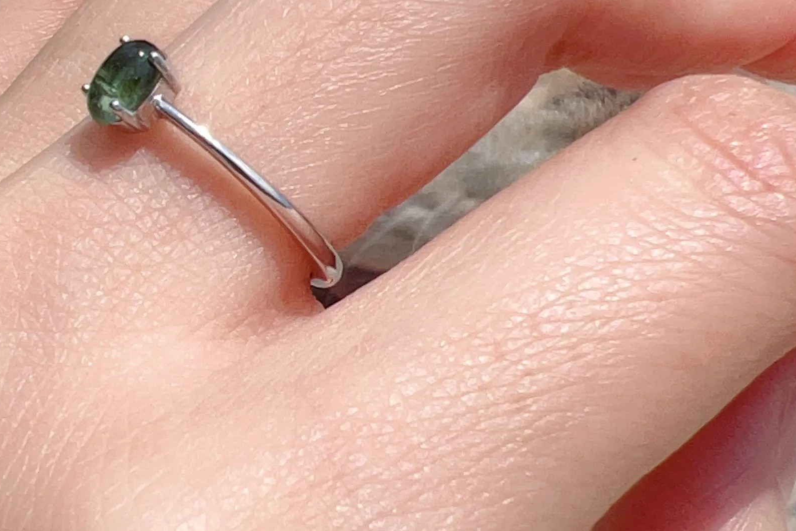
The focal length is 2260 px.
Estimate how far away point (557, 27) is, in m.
0.134
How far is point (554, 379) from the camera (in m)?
0.120
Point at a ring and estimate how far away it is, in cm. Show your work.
Location: (148, 101)
Edge pixels: (102, 62), (341, 268)
Apparent size = √((341 − 102)² + (268 − 62)²) = 316 px
Real size ≈ 1.8 cm
Distance from the camera = focal length × real size ÷ apparent size = 2260 × 1.8 ÷ 316 = 12.9 cm
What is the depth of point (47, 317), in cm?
12.5
